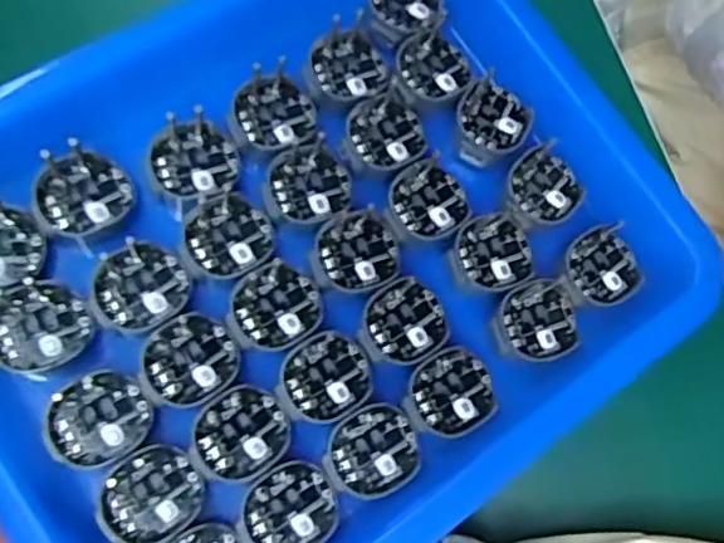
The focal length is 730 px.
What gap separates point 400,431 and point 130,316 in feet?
0.288

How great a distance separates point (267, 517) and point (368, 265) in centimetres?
8.1

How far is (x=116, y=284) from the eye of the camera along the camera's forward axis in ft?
0.711

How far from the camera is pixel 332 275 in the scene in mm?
228

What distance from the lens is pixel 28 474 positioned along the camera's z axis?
0.664 ft

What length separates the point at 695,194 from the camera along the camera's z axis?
33.4cm

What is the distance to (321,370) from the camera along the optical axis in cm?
22.2

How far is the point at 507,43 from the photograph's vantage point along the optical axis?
0.255 meters

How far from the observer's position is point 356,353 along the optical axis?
0.735ft

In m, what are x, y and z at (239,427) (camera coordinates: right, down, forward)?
(-0.036, 0.046, 0.214)

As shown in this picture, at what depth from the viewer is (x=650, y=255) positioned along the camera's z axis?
23.8 cm

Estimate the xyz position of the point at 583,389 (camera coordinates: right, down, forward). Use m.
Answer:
(0.068, 0.036, 0.222)

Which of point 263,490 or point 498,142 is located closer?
point 263,490

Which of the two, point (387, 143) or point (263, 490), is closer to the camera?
point (263, 490)

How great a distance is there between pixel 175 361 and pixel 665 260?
6.24 inches

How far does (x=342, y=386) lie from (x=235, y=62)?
0.362ft

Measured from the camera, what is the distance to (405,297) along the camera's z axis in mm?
230

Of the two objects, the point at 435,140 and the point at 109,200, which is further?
the point at 435,140

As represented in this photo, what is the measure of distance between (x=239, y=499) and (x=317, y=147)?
0.111 meters

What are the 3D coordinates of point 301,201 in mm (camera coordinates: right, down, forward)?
(-19, -22, 231)

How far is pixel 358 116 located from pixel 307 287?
61 millimetres
